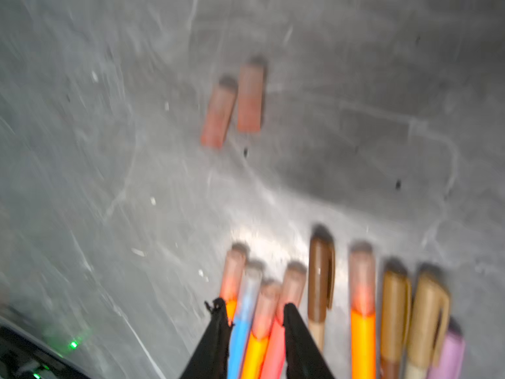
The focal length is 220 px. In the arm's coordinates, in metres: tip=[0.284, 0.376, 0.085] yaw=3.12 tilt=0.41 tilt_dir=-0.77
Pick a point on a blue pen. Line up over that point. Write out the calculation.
Blue pen: at (242, 325)
Going straight down, the gripper lands at: (251, 316)
Error right in the picture ≈ -0.028 m
Error up in the picture ≈ -0.064 m
Picture right, in the arm's axes = (cos(yaw), sin(yaw)) = (cos(3.12), sin(3.12)) = (-1.000, 0.022)
Picture up, in the arm's axes = (-sin(yaw), cos(yaw)) = (-0.022, -1.000)
Move = error right · picture right + error up · picture up = -0.028 · (-1.000, 0.022) + (-0.064) · (-0.022, -1.000) = (0.029, 0.063) m
Target = tip + move = (0.284, 0.376) + (0.029, 0.063) = (0.313, 0.439) m
Length of the move = √(0.029² + 0.063²) = 0.069 m
Lined up to begin with (within 0.02 m)? 0.069 ≥ 0.02, so no
